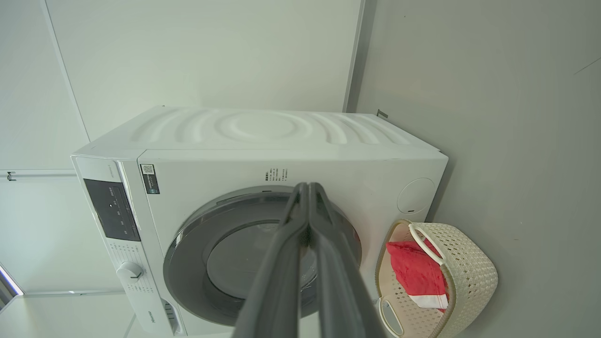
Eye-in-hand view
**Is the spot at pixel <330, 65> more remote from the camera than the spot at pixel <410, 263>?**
Yes.

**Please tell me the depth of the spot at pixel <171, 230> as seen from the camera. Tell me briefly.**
46.4 cm, roughly.

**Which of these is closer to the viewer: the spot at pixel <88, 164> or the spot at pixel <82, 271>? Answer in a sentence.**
That would be the spot at pixel <88, 164>.

